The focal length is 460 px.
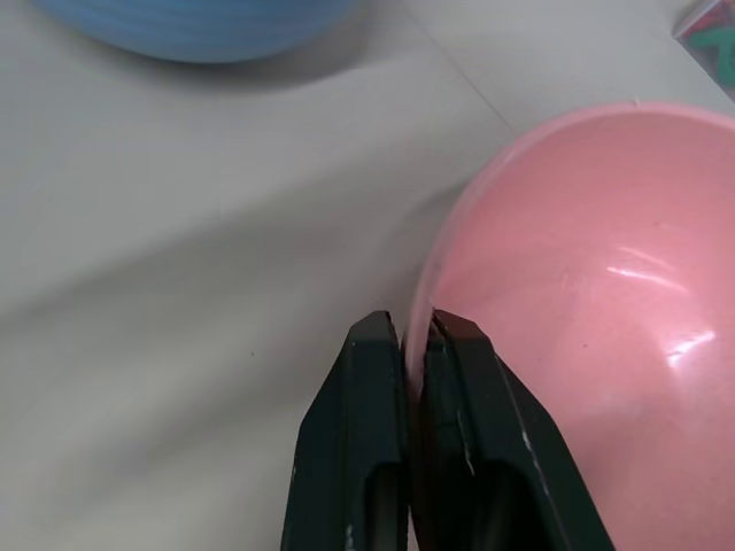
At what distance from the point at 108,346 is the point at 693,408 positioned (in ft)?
0.549

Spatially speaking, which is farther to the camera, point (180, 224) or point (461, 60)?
point (461, 60)

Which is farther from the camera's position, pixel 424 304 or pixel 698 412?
pixel 698 412

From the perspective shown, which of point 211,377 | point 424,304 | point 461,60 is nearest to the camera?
point 424,304

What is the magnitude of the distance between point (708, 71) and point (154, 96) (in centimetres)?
36.4

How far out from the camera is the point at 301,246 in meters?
0.146

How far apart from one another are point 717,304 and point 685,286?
11 mm

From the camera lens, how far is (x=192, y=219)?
0.136 m

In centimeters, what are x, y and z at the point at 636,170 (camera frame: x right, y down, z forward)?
(7.1, -2.7, 11.5)

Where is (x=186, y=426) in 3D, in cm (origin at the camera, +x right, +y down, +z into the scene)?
(-4.4, 3.8, 11.4)

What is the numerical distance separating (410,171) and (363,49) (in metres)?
0.061

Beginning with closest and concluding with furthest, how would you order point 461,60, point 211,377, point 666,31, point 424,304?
point 424,304
point 211,377
point 461,60
point 666,31

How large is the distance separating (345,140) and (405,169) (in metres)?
0.026

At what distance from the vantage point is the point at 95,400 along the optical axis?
11.0 cm

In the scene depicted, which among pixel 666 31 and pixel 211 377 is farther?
pixel 666 31

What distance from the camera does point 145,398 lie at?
0.114 meters

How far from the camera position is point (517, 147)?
81mm

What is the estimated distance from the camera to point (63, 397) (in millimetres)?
108

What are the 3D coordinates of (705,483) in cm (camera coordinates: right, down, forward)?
(9.8, 5.9, 12.7)

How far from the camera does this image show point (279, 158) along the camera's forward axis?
0.507 feet

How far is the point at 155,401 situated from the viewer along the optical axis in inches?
4.51

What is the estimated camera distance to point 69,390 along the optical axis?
10.9 cm

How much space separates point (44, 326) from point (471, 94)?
0.189 m
